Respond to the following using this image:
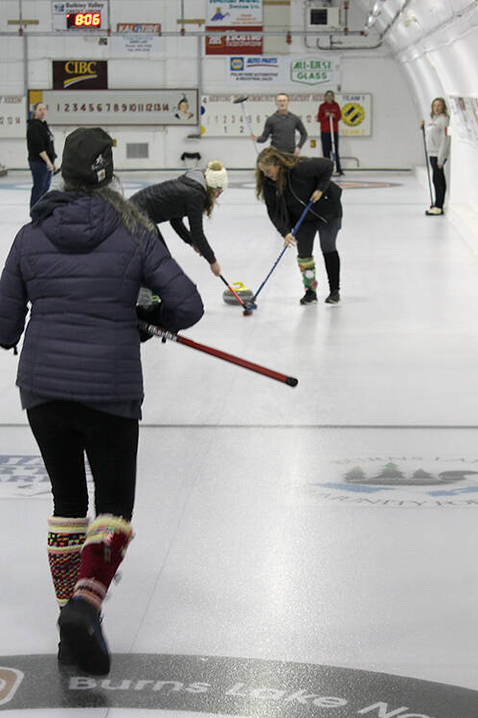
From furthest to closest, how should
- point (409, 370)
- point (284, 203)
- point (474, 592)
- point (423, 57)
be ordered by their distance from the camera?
point (423, 57)
point (284, 203)
point (409, 370)
point (474, 592)

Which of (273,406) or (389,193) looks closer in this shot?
(273,406)

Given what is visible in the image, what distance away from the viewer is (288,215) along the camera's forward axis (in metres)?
10.0

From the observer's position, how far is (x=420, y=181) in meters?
25.0

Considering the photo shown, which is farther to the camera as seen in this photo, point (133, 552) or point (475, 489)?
point (475, 489)

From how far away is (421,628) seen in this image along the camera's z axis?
3923 mm

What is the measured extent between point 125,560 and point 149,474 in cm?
116

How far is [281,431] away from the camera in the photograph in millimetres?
6512

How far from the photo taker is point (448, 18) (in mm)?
14881

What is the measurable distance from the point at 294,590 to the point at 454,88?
14708mm

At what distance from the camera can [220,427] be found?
6.60 metres

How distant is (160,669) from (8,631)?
534mm

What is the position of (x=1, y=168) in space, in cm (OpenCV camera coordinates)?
(-506, -405, 2861)

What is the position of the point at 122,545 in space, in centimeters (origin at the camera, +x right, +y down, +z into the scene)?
(-32, 52, 369)

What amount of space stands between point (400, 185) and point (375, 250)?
10712 millimetres

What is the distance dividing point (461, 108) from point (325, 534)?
1362 centimetres

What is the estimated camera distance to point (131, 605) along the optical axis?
162 inches

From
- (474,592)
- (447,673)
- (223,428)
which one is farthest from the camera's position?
(223,428)

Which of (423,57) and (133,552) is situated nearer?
(133,552)

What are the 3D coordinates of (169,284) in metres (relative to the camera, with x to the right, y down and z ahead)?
(-0.19, -0.20, 3.62)

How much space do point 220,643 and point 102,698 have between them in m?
0.49

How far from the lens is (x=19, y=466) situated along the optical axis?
585 centimetres

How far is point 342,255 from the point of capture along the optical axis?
13778 millimetres
